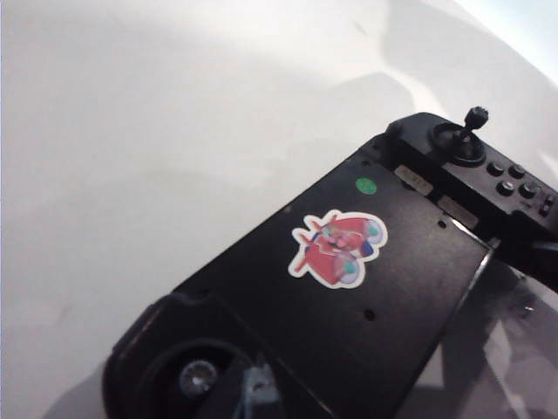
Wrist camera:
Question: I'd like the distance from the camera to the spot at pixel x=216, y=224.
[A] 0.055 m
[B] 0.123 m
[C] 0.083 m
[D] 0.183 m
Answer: [D] 0.183 m

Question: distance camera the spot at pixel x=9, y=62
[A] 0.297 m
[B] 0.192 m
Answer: [B] 0.192 m

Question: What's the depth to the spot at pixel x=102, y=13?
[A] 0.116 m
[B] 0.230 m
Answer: [B] 0.230 m

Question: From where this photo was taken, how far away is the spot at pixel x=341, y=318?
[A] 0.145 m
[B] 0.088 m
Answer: [A] 0.145 m

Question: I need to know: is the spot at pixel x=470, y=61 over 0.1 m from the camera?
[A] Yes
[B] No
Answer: [A] Yes

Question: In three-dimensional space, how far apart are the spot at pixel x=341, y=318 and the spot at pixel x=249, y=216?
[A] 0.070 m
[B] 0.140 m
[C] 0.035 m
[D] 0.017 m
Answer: [A] 0.070 m

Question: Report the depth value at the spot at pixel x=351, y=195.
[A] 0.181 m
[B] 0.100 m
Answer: [A] 0.181 m

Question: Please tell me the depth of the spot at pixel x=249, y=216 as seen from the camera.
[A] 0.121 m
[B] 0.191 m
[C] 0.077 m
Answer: [B] 0.191 m

